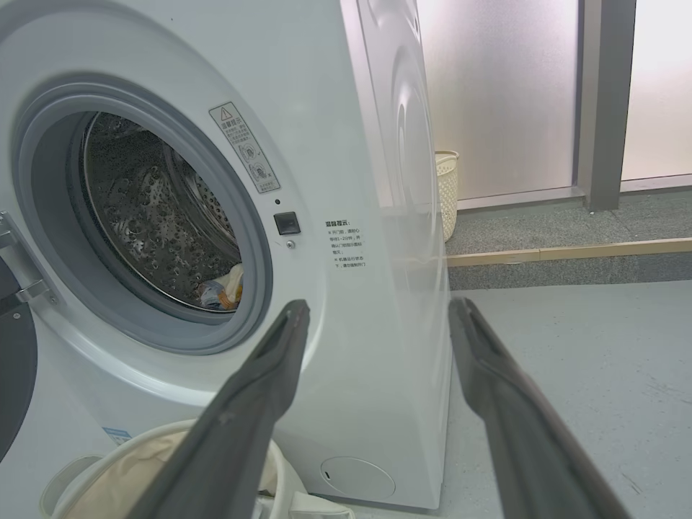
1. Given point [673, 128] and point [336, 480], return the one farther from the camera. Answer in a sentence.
Point [673, 128] is the more distant one.
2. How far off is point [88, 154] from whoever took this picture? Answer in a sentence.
I'd say 50.6 cm.
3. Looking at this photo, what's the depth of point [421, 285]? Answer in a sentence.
I'd say 46.0 cm.
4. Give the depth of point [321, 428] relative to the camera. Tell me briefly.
Around 47.4 cm.
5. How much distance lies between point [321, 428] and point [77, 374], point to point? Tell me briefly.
~42.5 cm
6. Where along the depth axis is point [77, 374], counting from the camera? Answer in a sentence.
That's 60.5 cm.
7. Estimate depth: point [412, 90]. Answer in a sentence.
The camera is 46.7 cm from point [412, 90].
